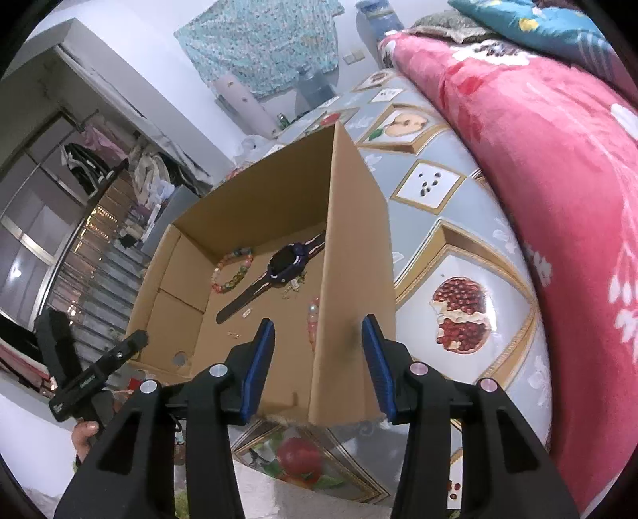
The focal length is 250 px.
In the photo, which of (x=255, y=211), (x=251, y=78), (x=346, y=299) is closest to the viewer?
(x=346, y=299)

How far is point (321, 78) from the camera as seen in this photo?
158.5 centimetres

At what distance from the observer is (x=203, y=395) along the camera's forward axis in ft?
0.202

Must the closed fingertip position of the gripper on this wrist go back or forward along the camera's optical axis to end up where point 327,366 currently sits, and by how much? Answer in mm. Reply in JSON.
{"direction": "back", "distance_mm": 34}

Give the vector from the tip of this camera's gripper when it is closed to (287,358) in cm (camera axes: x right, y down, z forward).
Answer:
(-3.0, 5.8, 10.1)

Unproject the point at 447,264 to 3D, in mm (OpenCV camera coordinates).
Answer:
(111, 1, 187)

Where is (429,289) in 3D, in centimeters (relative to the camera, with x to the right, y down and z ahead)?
(9.3, 2.1, 18.8)

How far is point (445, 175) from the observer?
229mm

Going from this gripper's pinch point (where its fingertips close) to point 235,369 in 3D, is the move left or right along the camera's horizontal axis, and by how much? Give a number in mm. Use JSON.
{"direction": "left", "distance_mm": 30}

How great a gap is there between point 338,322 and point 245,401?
58 millimetres

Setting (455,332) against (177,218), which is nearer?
(455,332)

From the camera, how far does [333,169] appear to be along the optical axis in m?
0.148

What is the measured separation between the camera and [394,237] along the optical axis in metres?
0.234

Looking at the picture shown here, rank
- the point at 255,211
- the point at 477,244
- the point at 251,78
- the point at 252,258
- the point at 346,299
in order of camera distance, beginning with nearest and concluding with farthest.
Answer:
1. the point at 346,299
2. the point at 477,244
3. the point at 255,211
4. the point at 252,258
5. the point at 251,78

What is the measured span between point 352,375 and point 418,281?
0.117 metres

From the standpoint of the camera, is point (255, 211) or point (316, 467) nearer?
point (316, 467)

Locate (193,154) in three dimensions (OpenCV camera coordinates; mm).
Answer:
(-1004, -898, 1689)

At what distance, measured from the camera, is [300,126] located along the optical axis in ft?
1.781

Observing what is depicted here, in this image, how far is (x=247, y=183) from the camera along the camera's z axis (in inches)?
10.18

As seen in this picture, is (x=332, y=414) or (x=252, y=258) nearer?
(x=332, y=414)

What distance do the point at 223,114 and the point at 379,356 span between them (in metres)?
2.323

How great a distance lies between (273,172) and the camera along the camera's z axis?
9.55 inches

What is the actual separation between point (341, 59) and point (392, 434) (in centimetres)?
226.4

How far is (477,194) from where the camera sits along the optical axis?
20.6 cm

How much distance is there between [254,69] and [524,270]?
7.463 ft

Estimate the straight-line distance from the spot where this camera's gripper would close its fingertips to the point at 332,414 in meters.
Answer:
0.048

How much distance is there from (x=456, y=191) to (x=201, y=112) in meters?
2.052
